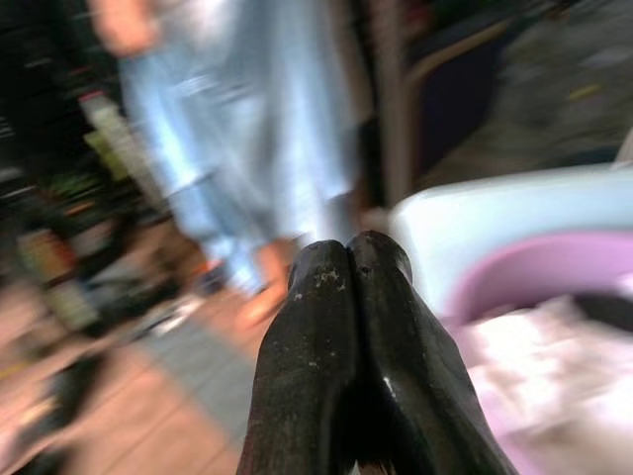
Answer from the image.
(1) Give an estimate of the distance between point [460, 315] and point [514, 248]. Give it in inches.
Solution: approx. 4 in
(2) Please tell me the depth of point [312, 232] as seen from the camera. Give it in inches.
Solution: approx. 32 in
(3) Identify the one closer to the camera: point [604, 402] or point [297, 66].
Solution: point [604, 402]
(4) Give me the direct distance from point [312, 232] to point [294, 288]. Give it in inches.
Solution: approx. 29 in
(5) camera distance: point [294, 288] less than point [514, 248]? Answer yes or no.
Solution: yes
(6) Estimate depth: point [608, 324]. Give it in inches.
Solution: approx. 16 in
